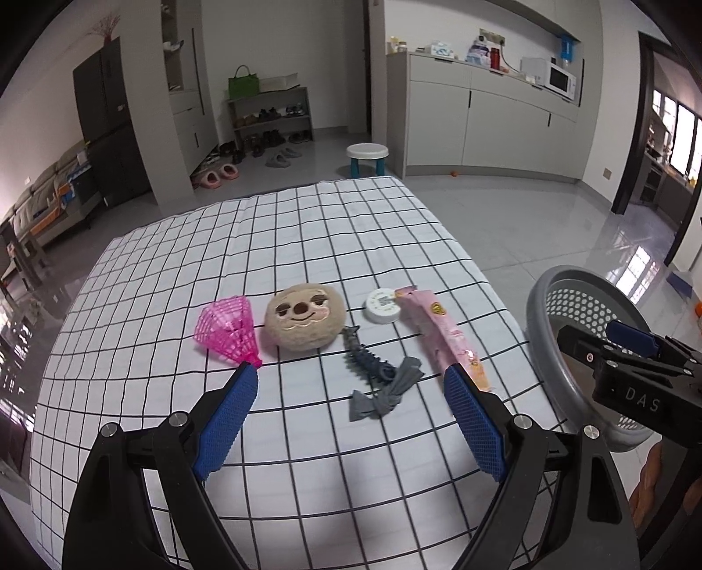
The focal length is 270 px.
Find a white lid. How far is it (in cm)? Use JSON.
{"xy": [383, 300], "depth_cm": 27.3}
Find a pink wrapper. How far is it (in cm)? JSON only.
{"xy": [443, 337], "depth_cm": 22.0}
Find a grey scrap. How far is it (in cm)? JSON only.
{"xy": [390, 399], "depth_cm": 19.8}
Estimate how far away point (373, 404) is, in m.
0.201
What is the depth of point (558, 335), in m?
0.141
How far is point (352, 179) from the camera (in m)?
0.513
